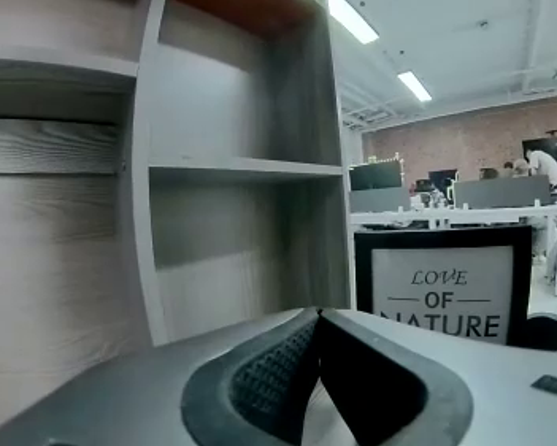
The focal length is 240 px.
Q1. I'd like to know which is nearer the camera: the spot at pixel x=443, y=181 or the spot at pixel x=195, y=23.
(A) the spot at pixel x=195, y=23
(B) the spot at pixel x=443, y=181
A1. A

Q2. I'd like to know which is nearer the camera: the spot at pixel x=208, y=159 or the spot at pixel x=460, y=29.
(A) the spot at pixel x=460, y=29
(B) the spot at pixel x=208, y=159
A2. B

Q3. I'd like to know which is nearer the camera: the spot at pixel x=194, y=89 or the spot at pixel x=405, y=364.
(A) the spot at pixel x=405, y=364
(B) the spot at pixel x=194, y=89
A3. A

